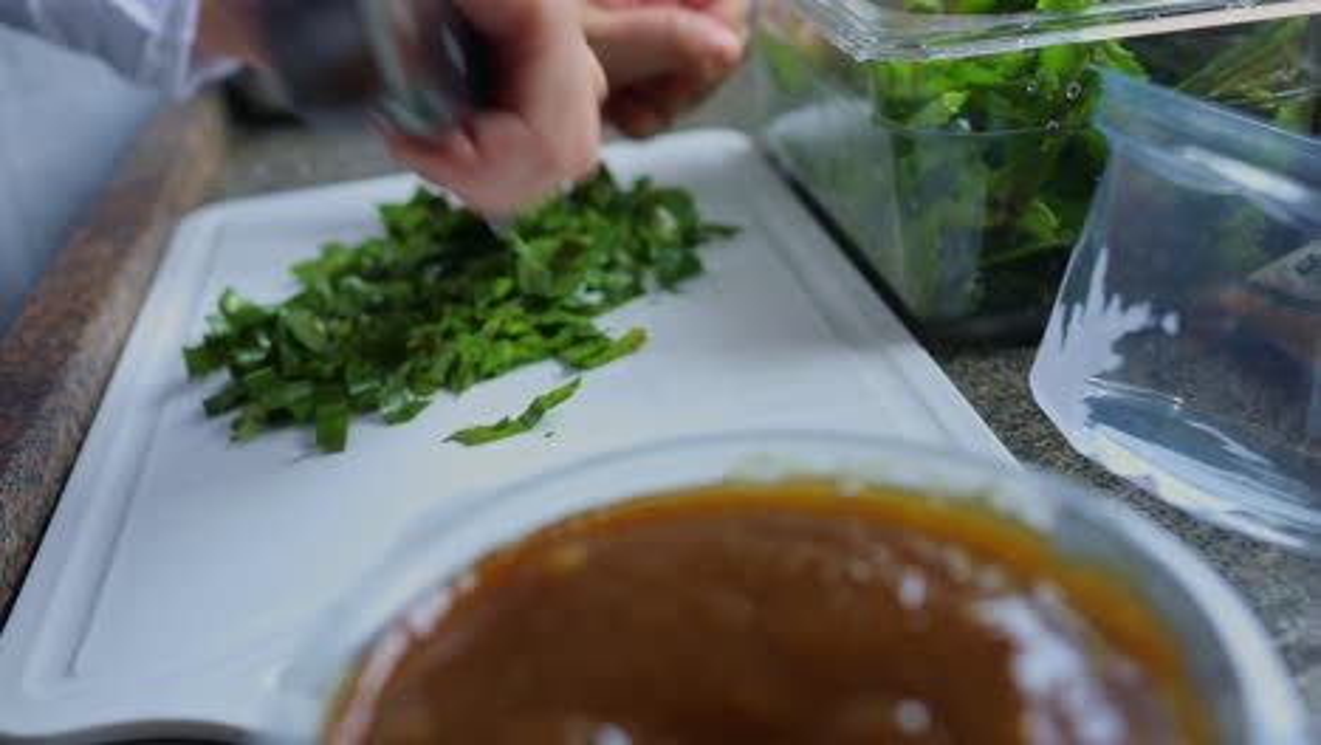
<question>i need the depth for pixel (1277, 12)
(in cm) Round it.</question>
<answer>~75 cm</answer>
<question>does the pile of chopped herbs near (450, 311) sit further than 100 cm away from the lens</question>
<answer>no</answer>
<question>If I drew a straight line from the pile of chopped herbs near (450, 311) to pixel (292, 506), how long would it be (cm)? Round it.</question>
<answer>~13 cm</answer>
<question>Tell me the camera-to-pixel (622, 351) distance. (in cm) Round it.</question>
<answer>~80 cm</answer>
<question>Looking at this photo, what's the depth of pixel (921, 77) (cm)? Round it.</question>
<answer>~77 cm</answer>
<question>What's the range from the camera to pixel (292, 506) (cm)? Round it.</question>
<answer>~73 cm</answer>
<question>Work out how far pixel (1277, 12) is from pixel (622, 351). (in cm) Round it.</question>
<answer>~28 cm</answer>
